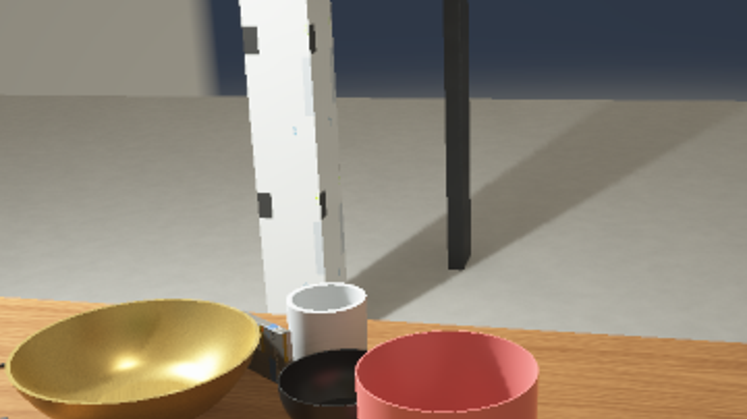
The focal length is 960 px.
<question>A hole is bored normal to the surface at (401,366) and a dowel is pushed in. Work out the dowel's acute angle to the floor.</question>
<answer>Around 1 degree</answer>
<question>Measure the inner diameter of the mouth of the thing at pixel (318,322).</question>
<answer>Around 54 millimeters</answer>
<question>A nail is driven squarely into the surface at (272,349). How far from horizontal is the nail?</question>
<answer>Around 0 degrees</answer>
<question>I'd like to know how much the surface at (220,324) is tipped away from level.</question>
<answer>Around 61 degrees</answer>
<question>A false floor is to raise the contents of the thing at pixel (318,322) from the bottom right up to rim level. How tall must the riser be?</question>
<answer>Around 54 millimeters</answer>
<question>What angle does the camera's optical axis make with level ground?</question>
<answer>Around 17 degrees</answer>
